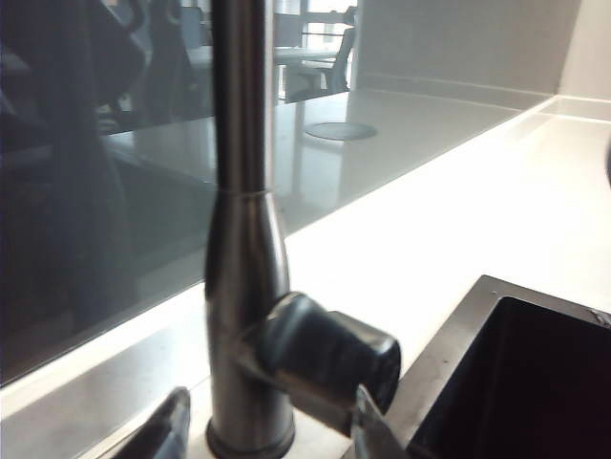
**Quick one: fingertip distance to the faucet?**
About 8.2 centimetres.

